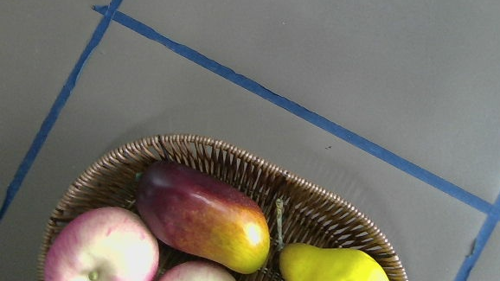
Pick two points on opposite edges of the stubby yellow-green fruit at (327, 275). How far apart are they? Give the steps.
Real size ≈ 8.0 cm
Edge pixels: (283, 275), (386, 275)
Apparent size = 386 − 283 = 103 px
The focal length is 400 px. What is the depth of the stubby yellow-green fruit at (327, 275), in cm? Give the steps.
Depth = focal length × real size / apparent size = 400 × 8.0 / 103 = 31.1 cm
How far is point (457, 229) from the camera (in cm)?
35.7
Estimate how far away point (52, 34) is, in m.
0.382
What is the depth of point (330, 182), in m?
0.364
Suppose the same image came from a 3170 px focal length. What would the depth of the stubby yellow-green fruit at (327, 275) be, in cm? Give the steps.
Depth = focal length × real size / apparent size = 3170 × 8.0 / 103 = 246.2 cm
